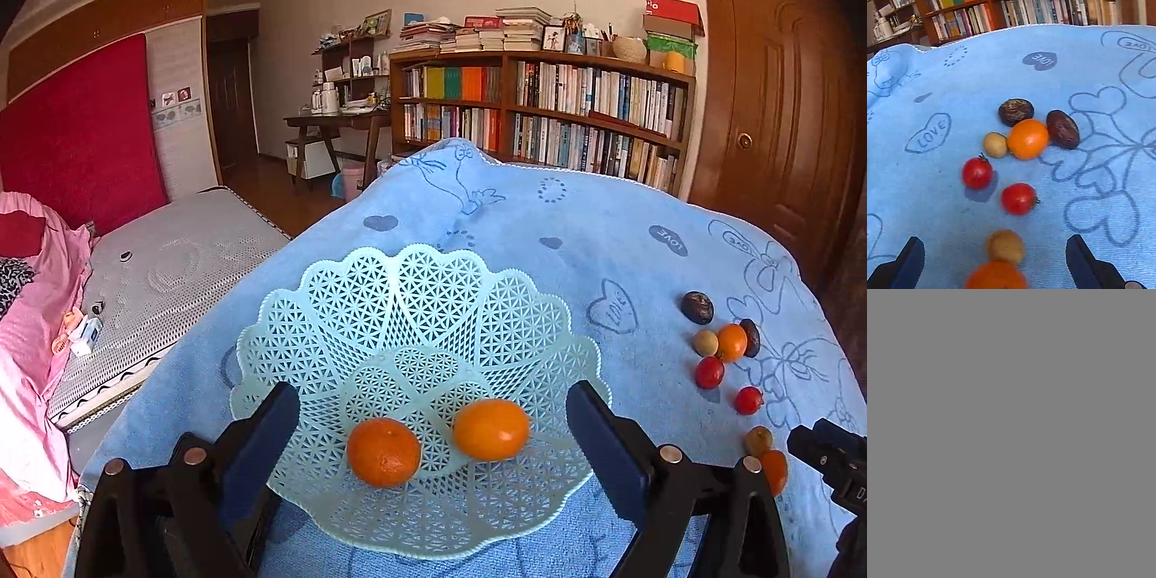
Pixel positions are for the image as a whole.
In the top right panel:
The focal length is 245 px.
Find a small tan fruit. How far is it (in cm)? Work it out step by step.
Pixel: (1005, 247)
Endpoints: (986, 241), (1025, 251)
Span in pixels = sqrt((1025 - 986)**2 + (251 - 241)**2) = 40 px
Real span ~ 2.8 cm
Depth = focal length * real span / span in pixels = 245 * 2.8 / 40 = 17.1 cm
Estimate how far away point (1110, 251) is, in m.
0.155
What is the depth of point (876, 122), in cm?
38.0
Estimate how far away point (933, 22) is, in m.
1.751
